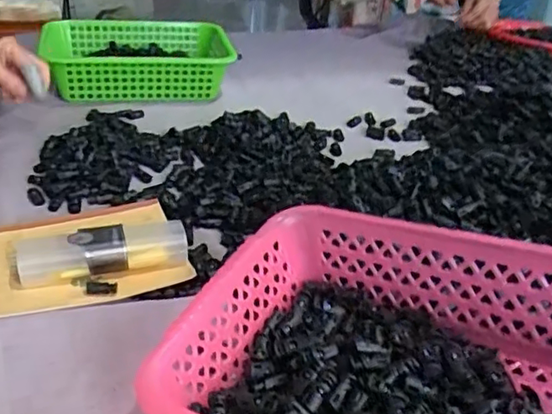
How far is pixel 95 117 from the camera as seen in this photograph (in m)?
0.878

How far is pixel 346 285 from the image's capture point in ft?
1.637

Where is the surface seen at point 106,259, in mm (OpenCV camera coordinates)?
(-158, 49, 551)

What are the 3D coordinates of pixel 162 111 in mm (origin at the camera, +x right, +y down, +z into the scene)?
(-183, -153, 961)

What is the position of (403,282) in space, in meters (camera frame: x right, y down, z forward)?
(0.098, 0.058, 0.468)

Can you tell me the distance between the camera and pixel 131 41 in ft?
3.526

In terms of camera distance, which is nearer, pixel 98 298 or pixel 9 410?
pixel 9 410

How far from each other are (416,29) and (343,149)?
2.488ft

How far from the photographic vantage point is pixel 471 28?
135.3 centimetres

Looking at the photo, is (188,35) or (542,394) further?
(188,35)

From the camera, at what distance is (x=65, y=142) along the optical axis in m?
0.780

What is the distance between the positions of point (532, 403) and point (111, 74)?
2.449ft

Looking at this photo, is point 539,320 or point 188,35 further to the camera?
point 188,35

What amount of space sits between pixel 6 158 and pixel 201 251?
1.093ft

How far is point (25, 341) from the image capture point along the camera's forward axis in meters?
0.475

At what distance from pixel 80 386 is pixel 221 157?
40.3cm

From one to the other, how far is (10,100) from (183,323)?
57.6 centimetres

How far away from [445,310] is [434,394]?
90 mm

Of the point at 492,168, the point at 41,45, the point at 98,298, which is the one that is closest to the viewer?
the point at 98,298

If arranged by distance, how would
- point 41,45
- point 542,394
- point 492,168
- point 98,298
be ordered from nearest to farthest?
1. point 542,394
2. point 98,298
3. point 492,168
4. point 41,45

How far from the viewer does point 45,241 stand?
56.1cm

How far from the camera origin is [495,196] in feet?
1.949

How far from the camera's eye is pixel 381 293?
0.480m
